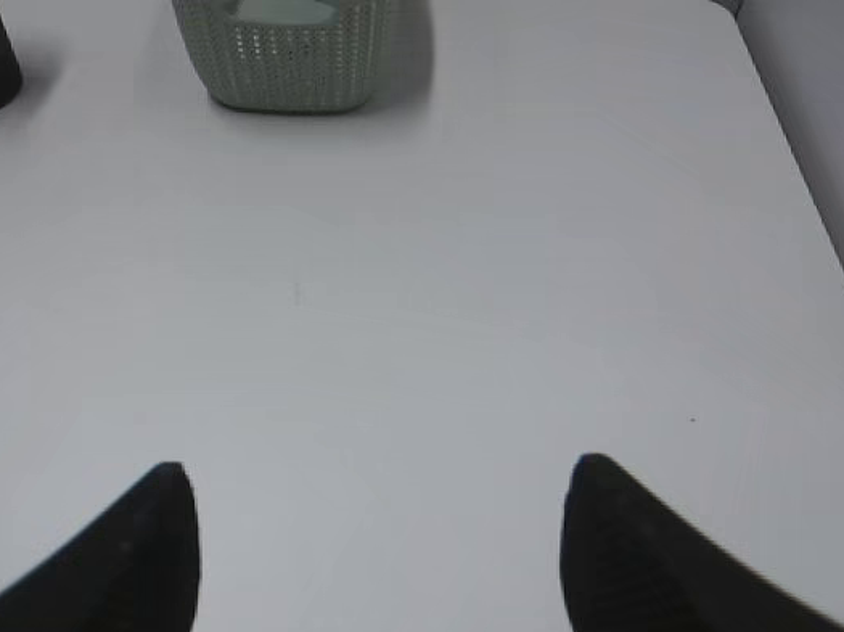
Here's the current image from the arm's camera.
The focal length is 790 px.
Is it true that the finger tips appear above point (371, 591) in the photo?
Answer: Yes
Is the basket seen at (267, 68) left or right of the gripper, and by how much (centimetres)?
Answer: Left 6.7 centimetres
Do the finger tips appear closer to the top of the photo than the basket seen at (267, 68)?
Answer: No
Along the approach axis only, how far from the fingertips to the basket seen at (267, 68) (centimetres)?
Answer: 44.1 centimetres
